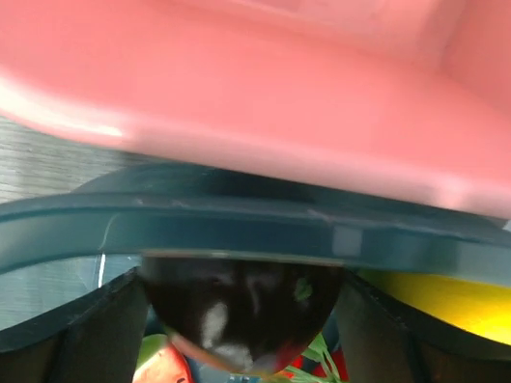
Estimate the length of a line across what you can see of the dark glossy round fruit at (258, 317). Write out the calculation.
True size: about 5.1 cm
Endpoints: (155, 311), (324, 322)
Size in pixels = sqrt((324 - 155)^2 + (322 - 311)^2) = 169 px
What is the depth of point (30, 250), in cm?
6.6
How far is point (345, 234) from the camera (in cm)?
6.6
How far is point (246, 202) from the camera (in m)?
0.063
